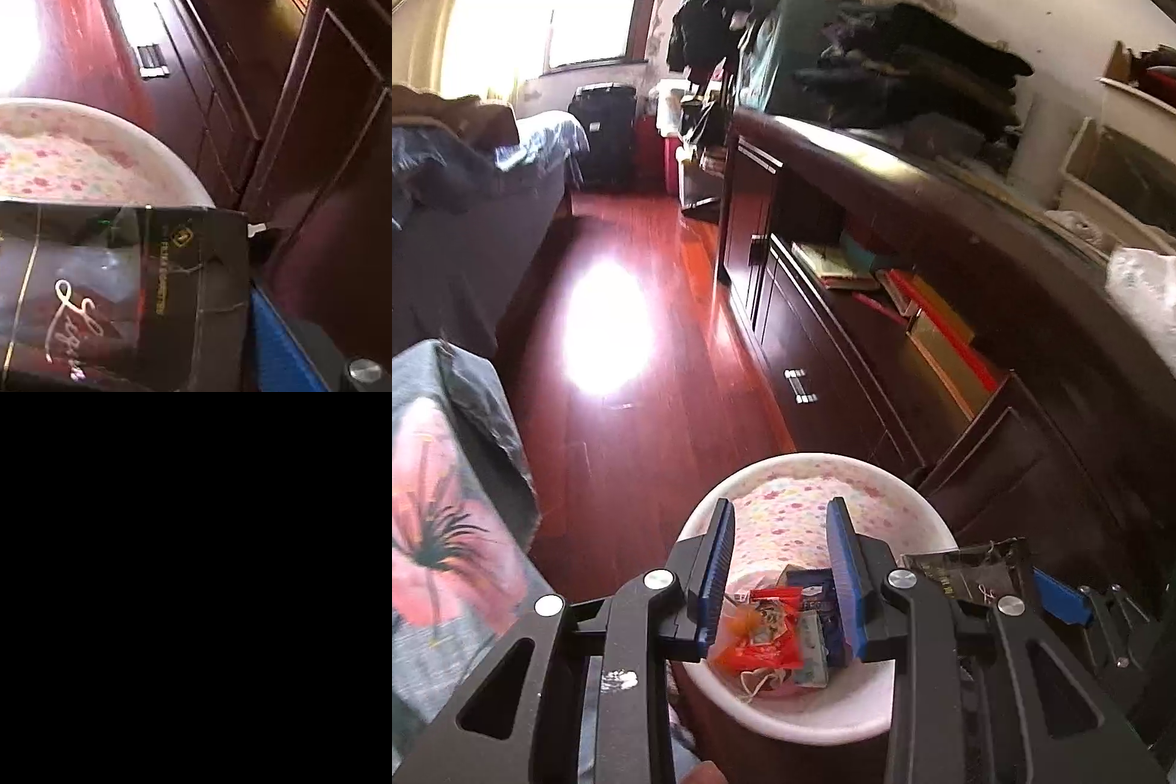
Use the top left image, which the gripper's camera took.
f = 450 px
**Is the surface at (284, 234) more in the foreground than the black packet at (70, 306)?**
No

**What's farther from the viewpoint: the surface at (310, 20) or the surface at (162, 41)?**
The surface at (162, 41)

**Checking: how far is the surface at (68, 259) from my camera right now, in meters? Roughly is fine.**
0.10 m

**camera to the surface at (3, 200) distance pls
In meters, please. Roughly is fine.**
0.11 m

